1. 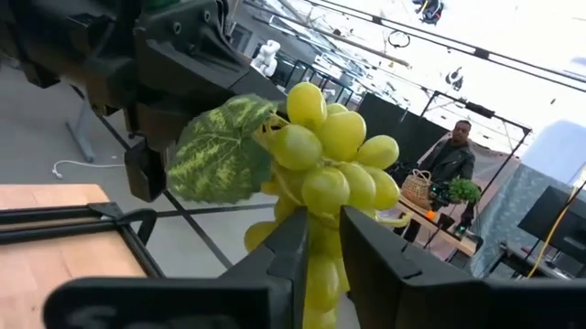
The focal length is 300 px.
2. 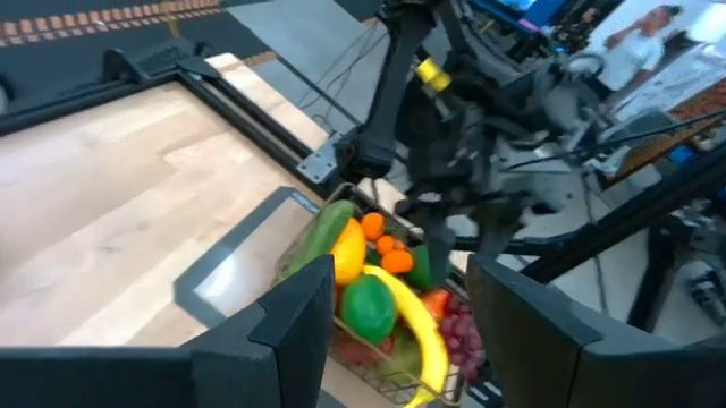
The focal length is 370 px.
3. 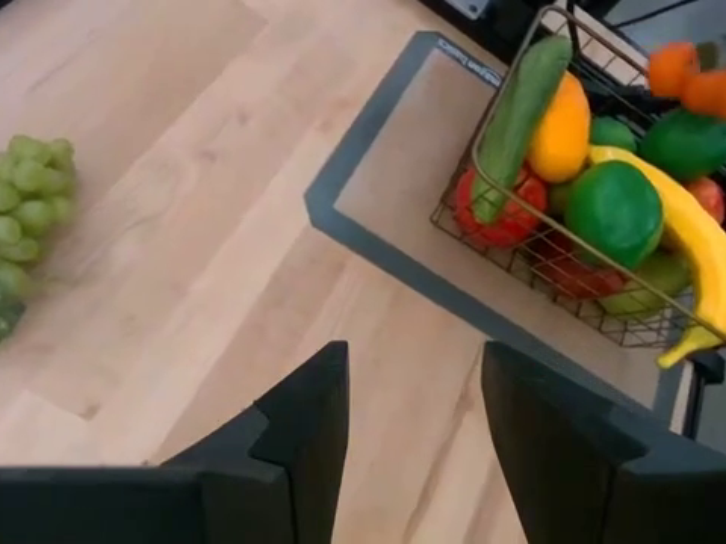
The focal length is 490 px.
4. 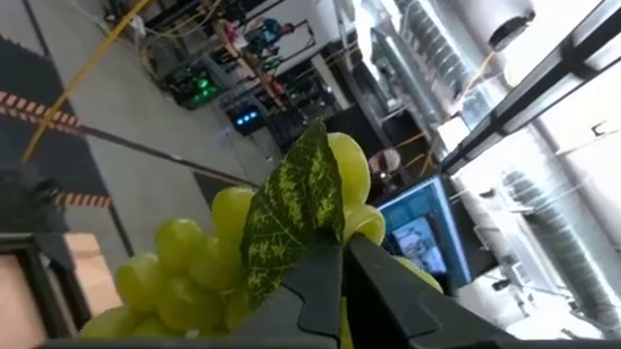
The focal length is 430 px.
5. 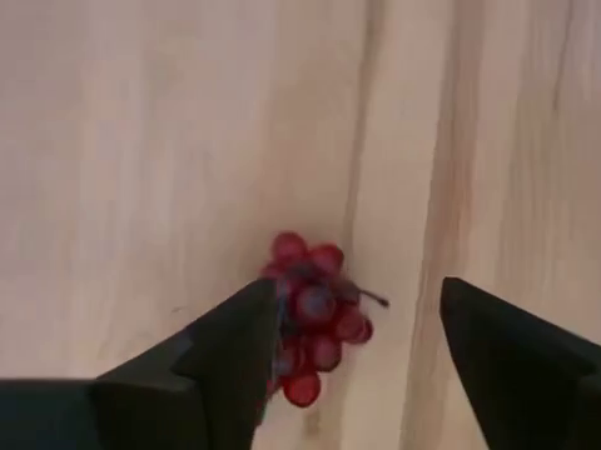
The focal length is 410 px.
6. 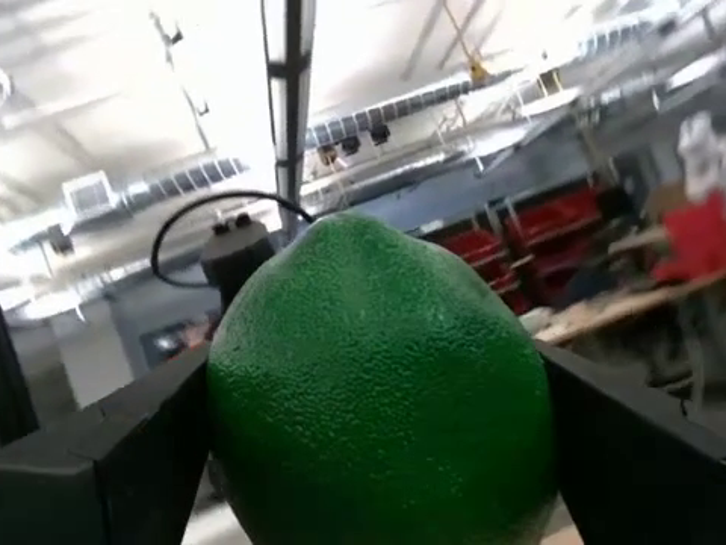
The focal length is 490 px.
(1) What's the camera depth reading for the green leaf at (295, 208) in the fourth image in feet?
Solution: Roughly 0.4 ft.
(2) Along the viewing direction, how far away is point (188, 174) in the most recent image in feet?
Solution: Close to 13.1 ft.
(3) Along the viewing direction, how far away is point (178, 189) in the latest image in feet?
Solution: Around 13.3 ft.
